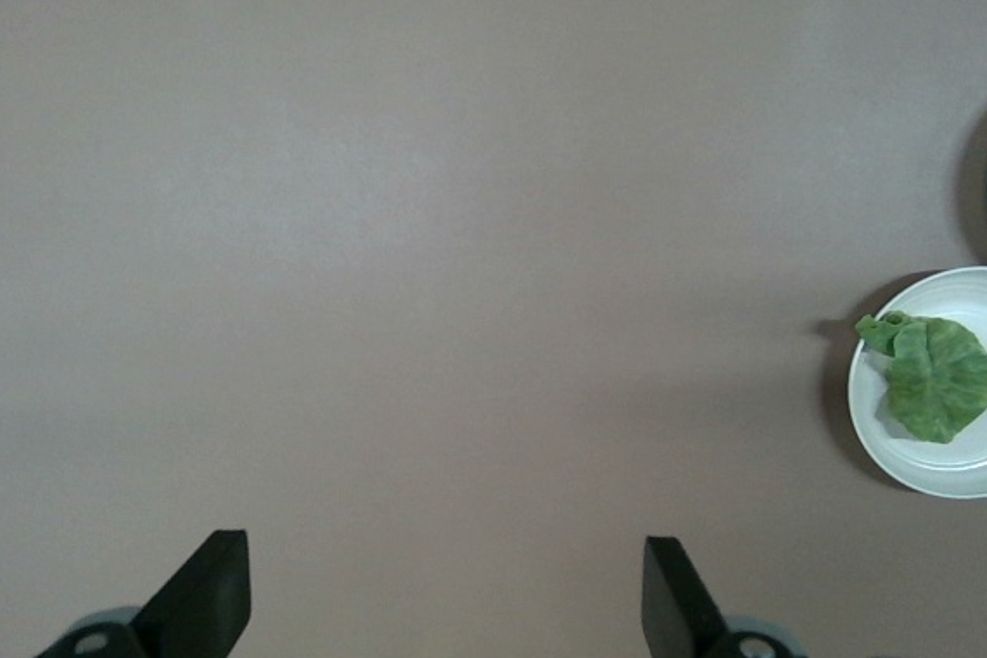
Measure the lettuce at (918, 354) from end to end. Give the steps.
Real size ≈ 11.3 cm
Opposite edges: (890, 313), (967, 424)
Apparent size = √((967 − 890)² + (424 − 313)²) = 135 px
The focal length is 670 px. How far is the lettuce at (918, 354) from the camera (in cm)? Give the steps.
Depth = focal length × real size ÷ apparent size = 670 × 11.3 ÷ 135 = 56.1 cm
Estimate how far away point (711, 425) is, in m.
0.601
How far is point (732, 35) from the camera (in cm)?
56.1
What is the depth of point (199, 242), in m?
0.614
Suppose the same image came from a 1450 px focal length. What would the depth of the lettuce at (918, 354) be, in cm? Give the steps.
Depth = focal length × real size ÷ apparent size = 1450 × 11.3 ÷ 135 = 121.4 cm
